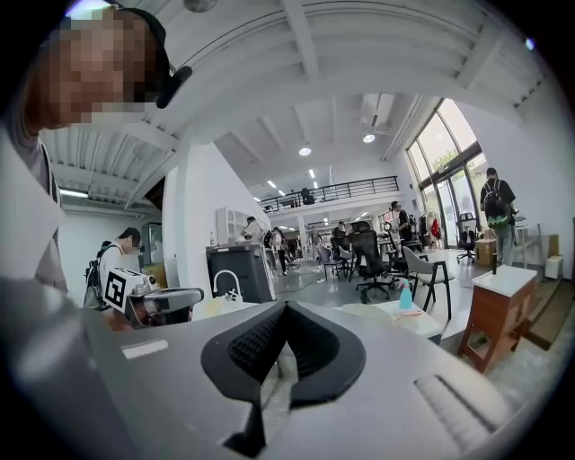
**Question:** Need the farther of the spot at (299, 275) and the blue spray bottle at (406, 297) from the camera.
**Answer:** spot at (299, 275)

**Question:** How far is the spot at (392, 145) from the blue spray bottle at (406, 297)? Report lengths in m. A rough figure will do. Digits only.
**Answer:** 6.8

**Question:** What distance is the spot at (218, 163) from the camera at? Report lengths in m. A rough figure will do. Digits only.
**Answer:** 2.9

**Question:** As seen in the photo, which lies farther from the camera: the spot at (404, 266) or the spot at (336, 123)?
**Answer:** spot at (336, 123)

